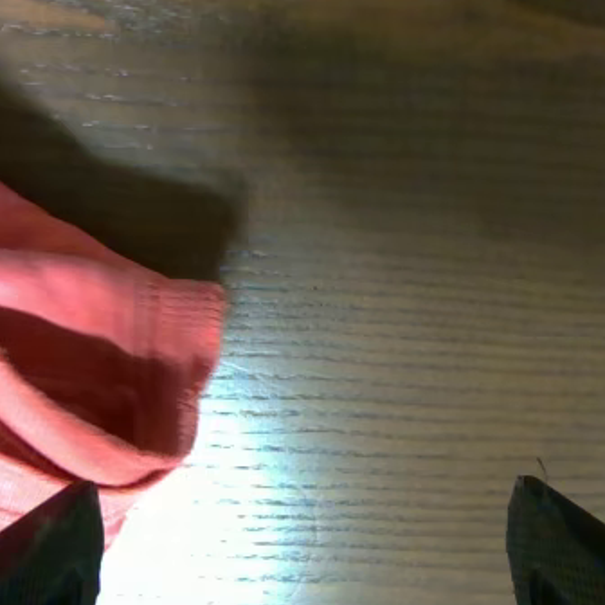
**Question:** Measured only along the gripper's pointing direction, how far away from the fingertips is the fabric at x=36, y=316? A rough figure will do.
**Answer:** 6 centimeters

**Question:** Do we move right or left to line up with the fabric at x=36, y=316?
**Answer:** left

